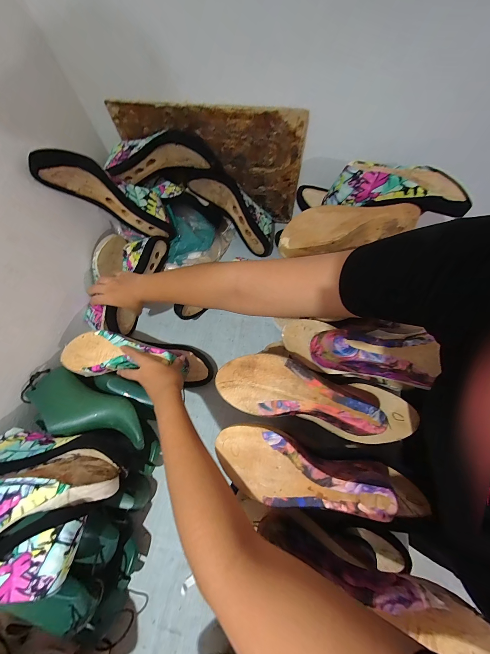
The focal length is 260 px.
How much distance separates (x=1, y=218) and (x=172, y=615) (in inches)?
26.94

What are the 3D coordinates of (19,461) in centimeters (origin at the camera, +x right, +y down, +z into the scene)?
(-32.6, 19.3, 37.0)

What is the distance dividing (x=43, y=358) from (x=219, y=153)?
21.06 inches

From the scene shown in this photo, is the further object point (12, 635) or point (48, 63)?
point (48, 63)

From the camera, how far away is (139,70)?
41.1 centimetres

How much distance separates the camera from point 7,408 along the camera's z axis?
1.401 feet

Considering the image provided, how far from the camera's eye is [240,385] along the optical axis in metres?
0.322

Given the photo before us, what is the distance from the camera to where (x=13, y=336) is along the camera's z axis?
423 mm

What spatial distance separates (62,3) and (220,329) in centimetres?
55.3

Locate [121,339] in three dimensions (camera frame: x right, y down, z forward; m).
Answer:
(-0.227, 0.023, 0.473)

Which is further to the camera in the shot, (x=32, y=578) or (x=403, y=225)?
(x=403, y=225)

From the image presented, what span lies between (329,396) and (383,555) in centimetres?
32.4

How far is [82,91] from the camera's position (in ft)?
1.552

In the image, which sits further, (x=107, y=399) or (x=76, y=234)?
(x=76, y=234)

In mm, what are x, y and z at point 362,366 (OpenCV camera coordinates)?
(163, 55, 357)

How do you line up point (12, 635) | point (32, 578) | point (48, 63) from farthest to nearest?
point (48, 63), point (12, 635), point (32, 578)

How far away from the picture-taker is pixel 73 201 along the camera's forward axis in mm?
488

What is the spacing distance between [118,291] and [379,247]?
41.7 cm

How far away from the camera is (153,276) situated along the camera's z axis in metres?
0.412

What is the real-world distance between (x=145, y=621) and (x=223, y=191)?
2.645 feet

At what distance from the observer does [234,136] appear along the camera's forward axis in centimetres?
48.9

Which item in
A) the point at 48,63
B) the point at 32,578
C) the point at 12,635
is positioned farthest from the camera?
the point at 48,63

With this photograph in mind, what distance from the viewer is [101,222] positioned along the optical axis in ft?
1.839
